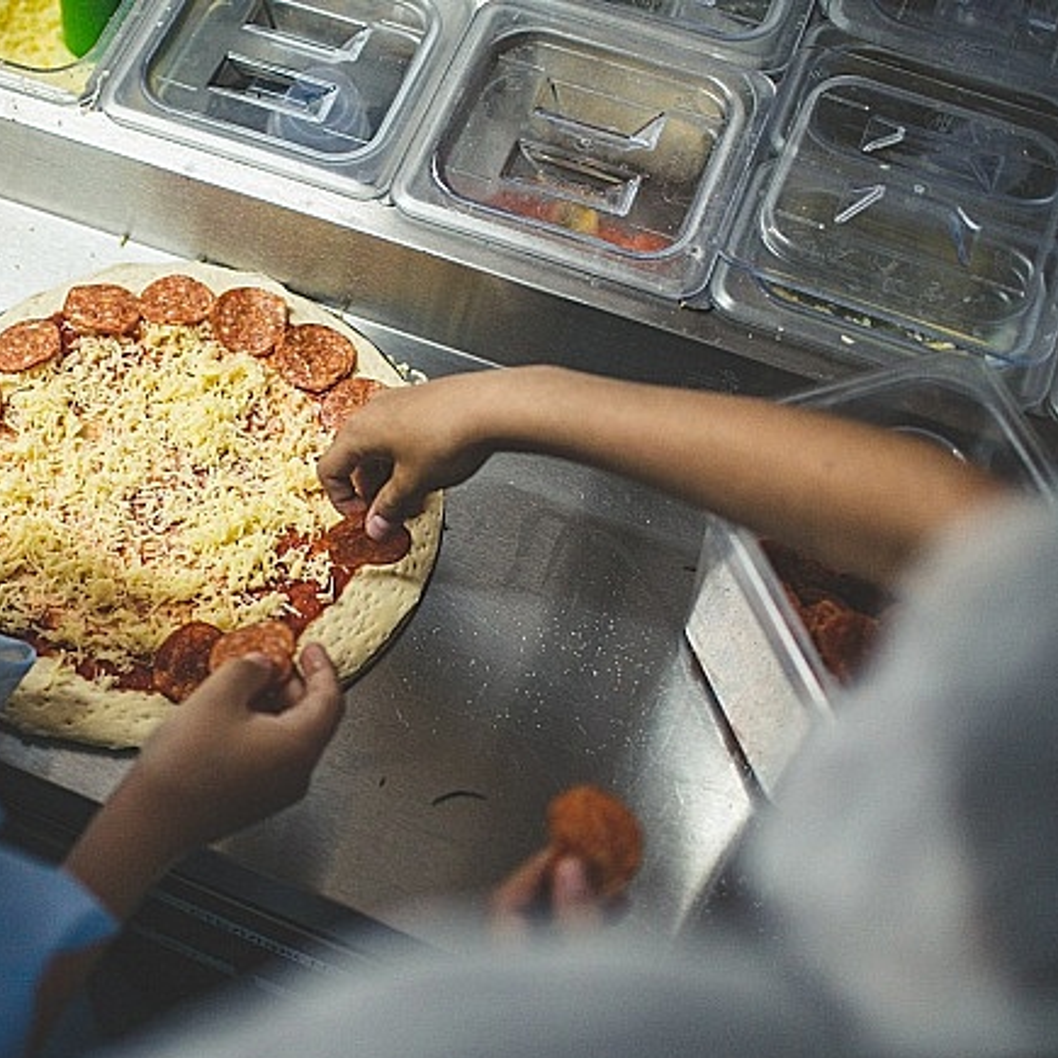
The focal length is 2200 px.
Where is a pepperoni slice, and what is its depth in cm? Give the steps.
Pixel: (597, 835)
Edges: (563, 794), (631, 879)
Apparent size = sqrt((631 - 563)**2 + (879 - 794)**2) = 109 px
True size ~ 4.6 cm
Distance from the camera = focal length * true size / apparent size = 2200 * 4.6 / 109 = 92.8 cm
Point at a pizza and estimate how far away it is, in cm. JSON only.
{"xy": [154, 497], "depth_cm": 119.3}
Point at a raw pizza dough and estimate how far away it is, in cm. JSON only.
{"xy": [57, 677], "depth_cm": 113.3}
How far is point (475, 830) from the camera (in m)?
1.128
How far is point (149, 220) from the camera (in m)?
1.306
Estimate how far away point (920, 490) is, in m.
0.958
